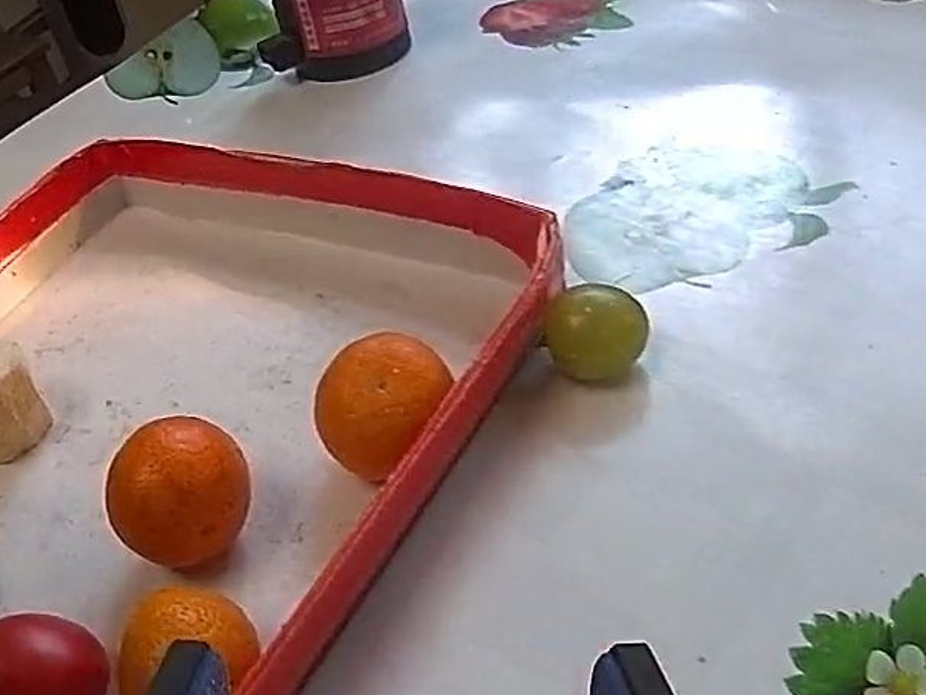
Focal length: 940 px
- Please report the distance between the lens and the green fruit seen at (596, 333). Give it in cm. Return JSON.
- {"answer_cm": 23.7}
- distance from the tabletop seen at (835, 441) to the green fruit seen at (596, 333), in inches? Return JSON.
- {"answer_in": 2.7}
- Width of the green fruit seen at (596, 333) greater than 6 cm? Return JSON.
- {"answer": false}
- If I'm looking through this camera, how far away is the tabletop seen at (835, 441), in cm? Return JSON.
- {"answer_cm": 21.8}
